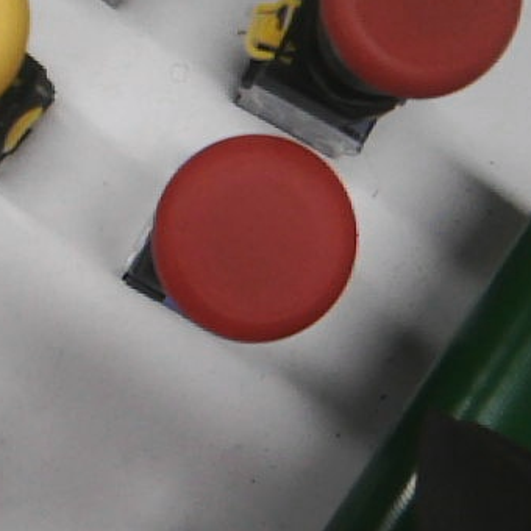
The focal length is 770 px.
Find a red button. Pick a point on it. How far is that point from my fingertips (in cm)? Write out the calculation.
Where the fingertips would meet: at (151, 521), depth ≈ 11.6 cm
Red button: at (255, 231), depth ≈ 14.0 cm
Ahead = object depth - fingertip depth = 14.0 - 11.6 = 2.4 cm
Right of the fingertips ≈ 1.9 cm
Down from the fingertips ≈ -4.6 cm
Distance = √(ahead² + right² + down²) = √(2.4² + 1.9² + (-4.6)²) = 5.5 cm
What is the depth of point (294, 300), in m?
0.14
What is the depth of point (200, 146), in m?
0.21
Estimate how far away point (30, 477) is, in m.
0.21
